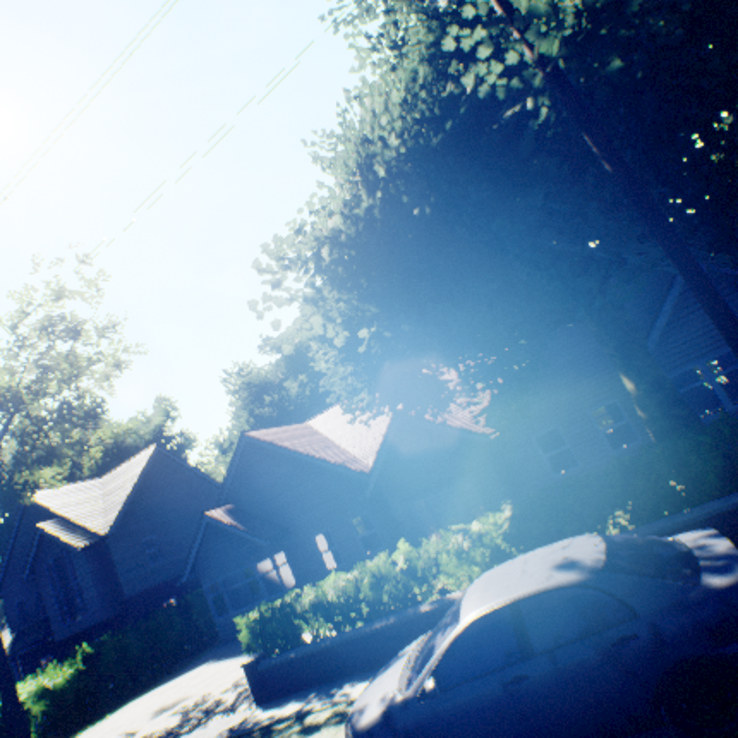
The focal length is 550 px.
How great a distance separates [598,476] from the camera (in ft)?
33.3

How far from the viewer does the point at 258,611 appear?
1300cm

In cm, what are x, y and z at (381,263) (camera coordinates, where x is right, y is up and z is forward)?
(19, 190, 975)

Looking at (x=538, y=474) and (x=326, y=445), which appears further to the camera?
(x=326, y=445)

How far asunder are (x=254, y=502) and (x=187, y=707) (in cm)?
991

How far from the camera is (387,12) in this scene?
11.7 m

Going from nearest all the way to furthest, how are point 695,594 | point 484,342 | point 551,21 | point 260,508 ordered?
point 695,594 < point 551,21 < point 484,342 < point 260,508

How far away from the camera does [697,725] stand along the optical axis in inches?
207

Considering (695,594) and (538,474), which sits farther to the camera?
(538,474)

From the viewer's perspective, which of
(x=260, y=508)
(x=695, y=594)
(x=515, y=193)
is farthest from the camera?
(x=260, y=508)

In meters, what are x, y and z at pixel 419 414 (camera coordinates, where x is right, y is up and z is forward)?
(1.09, -1.00, 12.69)

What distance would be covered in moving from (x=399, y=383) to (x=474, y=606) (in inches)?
287

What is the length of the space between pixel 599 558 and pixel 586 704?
52.4 inches

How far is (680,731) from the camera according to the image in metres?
5.56

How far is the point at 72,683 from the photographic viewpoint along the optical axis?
20.7 meters

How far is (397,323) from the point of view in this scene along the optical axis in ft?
38.0

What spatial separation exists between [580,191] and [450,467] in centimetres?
1204

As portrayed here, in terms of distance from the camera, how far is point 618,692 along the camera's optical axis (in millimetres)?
5402

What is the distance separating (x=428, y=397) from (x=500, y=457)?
846cm

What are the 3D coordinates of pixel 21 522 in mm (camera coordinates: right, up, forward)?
(-20638, -9031, 31420)

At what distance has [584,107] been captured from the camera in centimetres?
682

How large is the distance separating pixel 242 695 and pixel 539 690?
10.9 meters

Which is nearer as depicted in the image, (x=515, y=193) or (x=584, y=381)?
(x=515, y=193)
